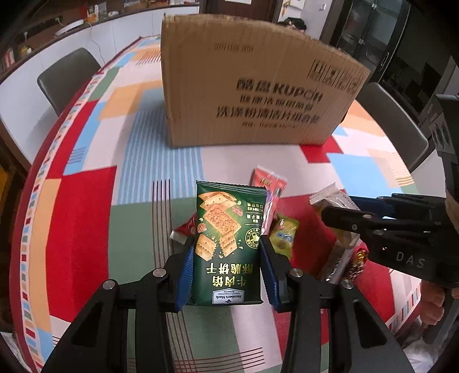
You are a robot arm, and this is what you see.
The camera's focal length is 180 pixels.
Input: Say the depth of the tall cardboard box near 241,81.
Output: Close to 5 inches.
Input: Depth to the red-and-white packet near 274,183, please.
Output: 8 inches from the camera.
